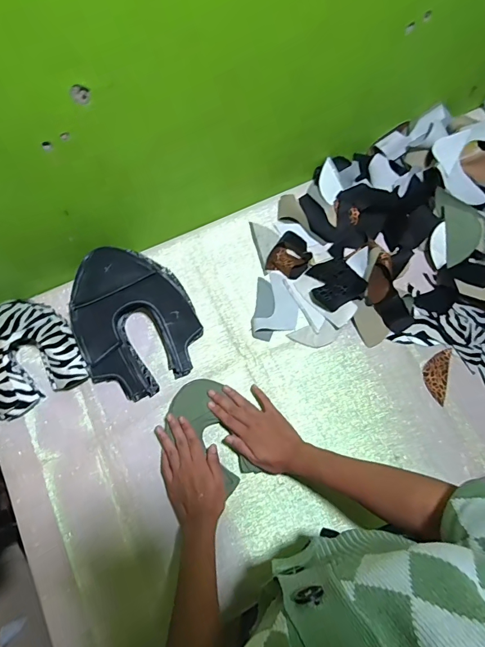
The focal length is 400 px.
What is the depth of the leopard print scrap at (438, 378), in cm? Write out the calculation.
Edge pixels: (448, 349), (440, 406)
Real size ≈ 9.7 cm
Size in pixels = sqrt((448 - 440)^2 + (406 - 349)^2) = 58 px
Depth = focal length * real size / size in pixels = 400 * 9.7 / 58 = 66.9 cm
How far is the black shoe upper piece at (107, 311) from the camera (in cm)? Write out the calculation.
Edge pixels: (135, 251), (135, 402)
Real size ≈ 24.8 cm
Size in pixels = 402 - 251 = 151 px
Depth = focal length * real size / size in pixels = 400 * 24.8 / 151 = 65.7 cm
